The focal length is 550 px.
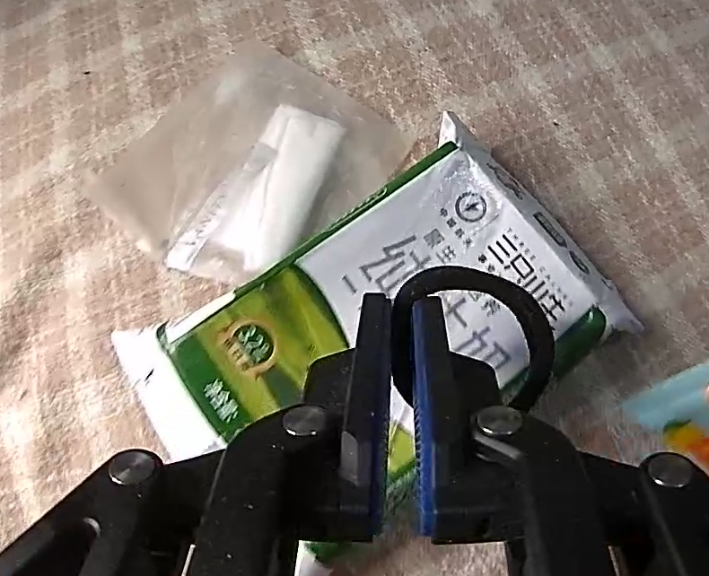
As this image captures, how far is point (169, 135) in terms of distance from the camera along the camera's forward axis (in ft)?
0.666

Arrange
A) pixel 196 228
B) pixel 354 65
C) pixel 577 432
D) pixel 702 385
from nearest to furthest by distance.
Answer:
1. pixel 702 385
2. pixel 577 432
3. pixel 196 228
4. pixel 354 65

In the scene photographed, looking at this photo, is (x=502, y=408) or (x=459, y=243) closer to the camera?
(x=502, y=408)

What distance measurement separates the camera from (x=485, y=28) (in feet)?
0.709

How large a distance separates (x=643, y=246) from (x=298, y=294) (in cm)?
12.6

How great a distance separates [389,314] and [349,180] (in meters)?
0.091

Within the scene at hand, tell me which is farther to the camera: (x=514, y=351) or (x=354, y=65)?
(x=354, y=65)

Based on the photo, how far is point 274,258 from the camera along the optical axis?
0.580ft

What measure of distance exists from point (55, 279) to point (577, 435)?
189mm

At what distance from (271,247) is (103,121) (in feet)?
0.323

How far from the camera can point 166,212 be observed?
19.3 centimetres

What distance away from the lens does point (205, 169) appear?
0.197m

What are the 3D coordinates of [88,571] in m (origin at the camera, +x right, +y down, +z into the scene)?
(-0.032, 0.036, 0.055)

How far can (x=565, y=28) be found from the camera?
8.53 inches

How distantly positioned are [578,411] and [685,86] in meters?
0.156

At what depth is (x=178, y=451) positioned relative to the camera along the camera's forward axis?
0.505 feet

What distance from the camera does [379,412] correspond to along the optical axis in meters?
0.086

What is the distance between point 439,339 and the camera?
0.104 metres

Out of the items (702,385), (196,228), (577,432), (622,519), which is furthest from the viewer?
(196,228)

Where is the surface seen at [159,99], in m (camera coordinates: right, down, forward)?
(-0.082, -0.074, 0.208)

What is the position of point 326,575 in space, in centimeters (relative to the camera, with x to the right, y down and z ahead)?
(-0.9, 8.2, 14.1)

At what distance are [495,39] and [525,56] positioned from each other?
1.5 cm

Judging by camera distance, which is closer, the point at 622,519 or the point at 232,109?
the point at 622,519
